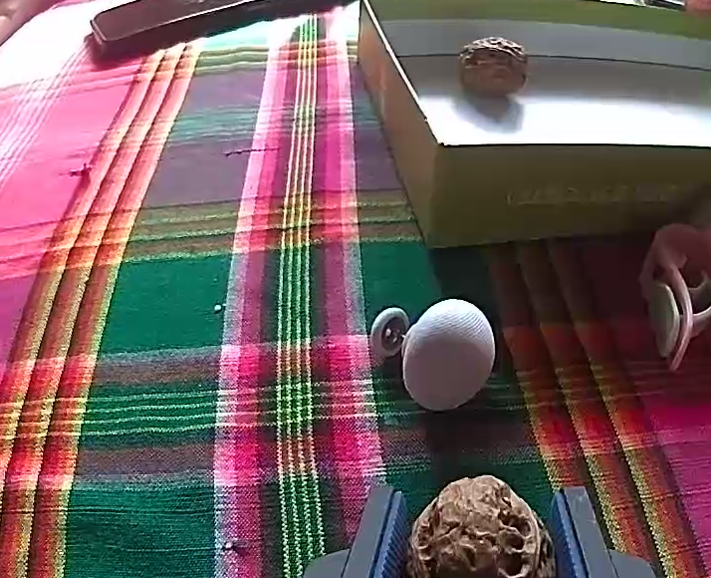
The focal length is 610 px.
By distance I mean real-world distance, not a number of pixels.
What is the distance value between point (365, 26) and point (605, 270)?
0.497 ft

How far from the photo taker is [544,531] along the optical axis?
0.335 feet

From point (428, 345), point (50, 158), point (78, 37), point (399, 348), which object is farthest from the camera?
point (78, 37)

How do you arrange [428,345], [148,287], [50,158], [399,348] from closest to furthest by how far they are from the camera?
1. [428,345]
2. [399,348]
3. [148,287]
4. [50,158]

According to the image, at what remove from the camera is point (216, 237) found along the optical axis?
7.51 inches

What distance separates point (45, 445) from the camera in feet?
0.454

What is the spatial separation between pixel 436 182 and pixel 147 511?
0.360ft

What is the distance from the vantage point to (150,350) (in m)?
0.159

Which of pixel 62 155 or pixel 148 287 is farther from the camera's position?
pixel 62 155

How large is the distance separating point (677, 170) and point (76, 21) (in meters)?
0.374

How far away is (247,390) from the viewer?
0.491 ft

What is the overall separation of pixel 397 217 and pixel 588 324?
0.069 metres

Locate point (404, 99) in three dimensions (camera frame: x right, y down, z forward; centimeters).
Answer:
(1.4, -5.9, 18.5)

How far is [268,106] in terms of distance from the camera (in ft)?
0.822

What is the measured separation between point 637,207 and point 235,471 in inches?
5.45

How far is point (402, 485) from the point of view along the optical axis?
130 millimetres

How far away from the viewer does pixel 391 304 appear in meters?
0.168

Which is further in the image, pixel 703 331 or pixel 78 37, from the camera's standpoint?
pixel 78 37

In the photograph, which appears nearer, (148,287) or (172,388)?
(172,388)

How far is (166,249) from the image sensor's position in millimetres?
188

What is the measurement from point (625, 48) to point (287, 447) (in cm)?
26.9

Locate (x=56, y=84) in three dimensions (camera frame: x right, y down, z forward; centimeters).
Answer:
(-16.1, -10.8, 28.4)

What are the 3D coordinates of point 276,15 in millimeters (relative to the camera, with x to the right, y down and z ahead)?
(-51, -157, 329)
